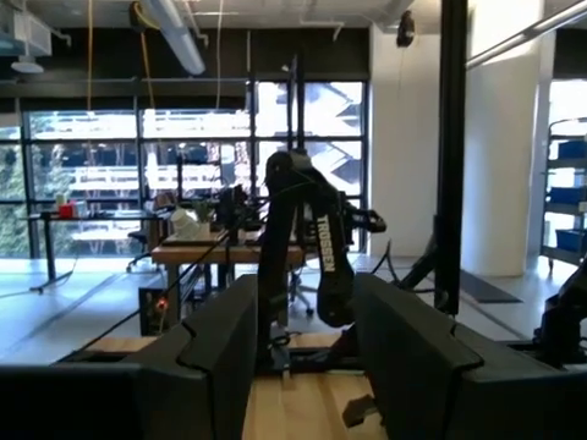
The photo places the surface at (570, 122) at a depth of 4.6 m.
The photo places the surface at (43, 183) at a depth of 4.5 m.
The photo places the surface at (84, 249) at a depth of 4.7 m.
The photo places the surface at (287, 209) at a depth of 0.7 m.
The photo places the surface at (34, 358) at a depth of 2.5 m.
The photo places the surface at (313, 146) at a depth of 4.8 m.
The vector from the surface at (84, 249) to the surface at (34, 358) has a length of 2.4 m.
